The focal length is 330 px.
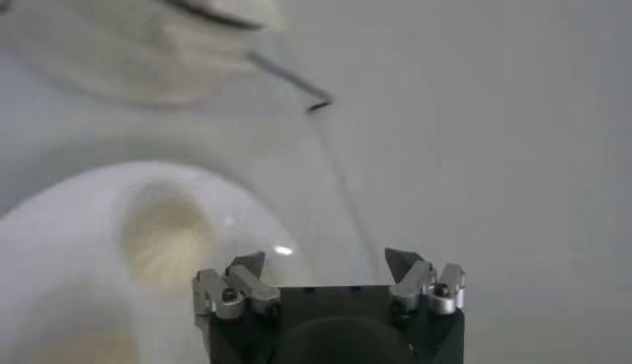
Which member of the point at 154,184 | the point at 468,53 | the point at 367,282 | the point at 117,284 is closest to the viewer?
the point at 117,284

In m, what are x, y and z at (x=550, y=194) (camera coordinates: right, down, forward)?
(0.284, 0.008, 0.394)

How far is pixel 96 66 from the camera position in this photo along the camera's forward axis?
0.35 m

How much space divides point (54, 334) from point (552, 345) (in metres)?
0.52

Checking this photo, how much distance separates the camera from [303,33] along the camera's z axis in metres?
0.63

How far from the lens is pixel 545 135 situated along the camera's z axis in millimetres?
393

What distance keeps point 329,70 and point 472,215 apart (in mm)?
357

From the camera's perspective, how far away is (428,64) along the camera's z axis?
481 mm

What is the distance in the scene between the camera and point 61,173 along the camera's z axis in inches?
11.24

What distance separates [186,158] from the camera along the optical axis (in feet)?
1.26

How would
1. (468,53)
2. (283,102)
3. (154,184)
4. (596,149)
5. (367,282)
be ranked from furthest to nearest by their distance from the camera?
(283,102), (367,282), (468,53), (596,149), (154,184)

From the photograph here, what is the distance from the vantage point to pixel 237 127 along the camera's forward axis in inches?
18.35

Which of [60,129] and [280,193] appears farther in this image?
[280,193]

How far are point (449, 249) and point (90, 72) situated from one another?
1.648ft

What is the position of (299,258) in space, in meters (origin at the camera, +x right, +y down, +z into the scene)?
(-0.023, 0.088, 0.406)

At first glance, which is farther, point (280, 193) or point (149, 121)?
point (280, 193)

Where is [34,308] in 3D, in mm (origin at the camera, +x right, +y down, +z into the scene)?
(-203, 86, 230)

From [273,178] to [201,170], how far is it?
12.9 centimetres

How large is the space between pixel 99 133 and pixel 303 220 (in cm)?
27.2

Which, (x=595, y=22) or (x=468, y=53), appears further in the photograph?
(x=468, y=53)

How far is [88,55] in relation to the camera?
342mm

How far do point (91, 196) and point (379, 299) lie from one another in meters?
0.26

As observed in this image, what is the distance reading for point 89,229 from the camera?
0.27 m
